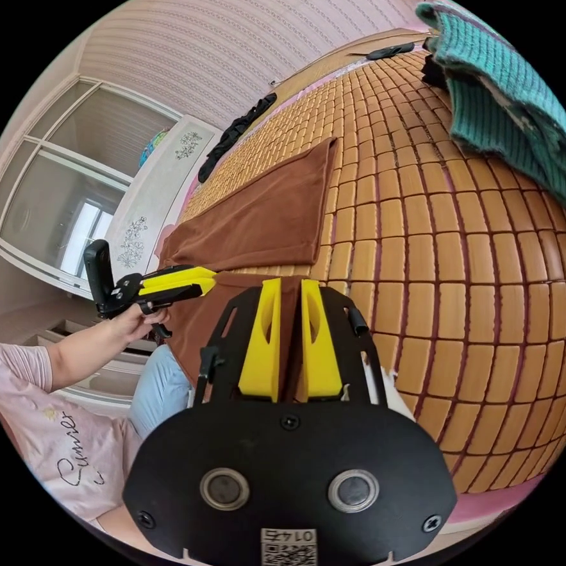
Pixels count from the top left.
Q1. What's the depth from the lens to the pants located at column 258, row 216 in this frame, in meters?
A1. 0.26

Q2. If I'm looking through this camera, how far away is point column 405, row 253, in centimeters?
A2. 11

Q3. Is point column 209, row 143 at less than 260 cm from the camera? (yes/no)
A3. yes

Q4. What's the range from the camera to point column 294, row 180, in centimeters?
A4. 23

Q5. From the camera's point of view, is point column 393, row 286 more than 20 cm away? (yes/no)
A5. no

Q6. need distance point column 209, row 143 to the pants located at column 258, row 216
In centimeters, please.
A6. 178

